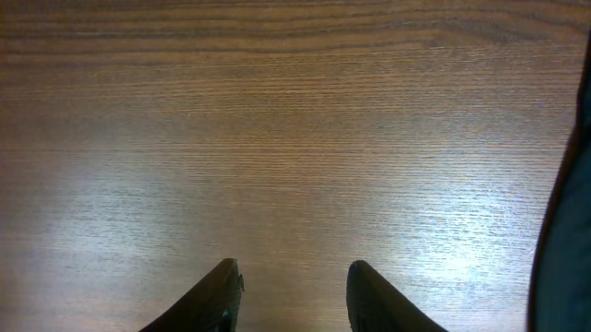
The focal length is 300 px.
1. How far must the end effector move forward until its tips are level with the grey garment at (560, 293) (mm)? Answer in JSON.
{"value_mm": 104}
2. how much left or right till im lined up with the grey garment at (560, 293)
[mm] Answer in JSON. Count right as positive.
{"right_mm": 214}
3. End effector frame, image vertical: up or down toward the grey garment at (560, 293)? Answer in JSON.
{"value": "down"}
